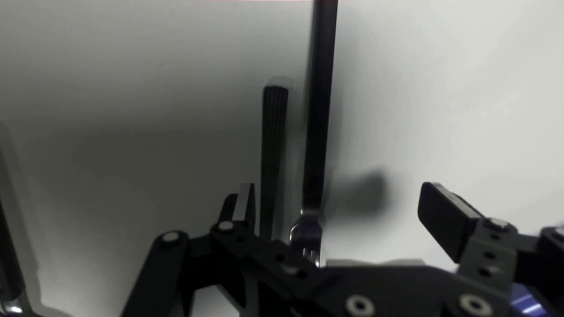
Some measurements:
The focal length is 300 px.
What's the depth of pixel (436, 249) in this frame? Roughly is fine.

Approximately 215 millimeters.

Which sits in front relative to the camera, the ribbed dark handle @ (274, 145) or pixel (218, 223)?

Looks like pixel (218, 223).

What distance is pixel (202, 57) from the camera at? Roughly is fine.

That's 156 millimeters.

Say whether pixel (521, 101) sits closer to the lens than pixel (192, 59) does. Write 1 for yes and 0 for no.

0

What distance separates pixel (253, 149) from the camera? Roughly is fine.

I'd say 176 millimeters.

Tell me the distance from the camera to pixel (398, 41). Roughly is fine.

About 161 millimeters.

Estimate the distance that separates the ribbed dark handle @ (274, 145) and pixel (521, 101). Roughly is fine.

Close to 149 millimeters.

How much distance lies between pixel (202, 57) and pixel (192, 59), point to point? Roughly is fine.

About 6 millimeters, straight-line.

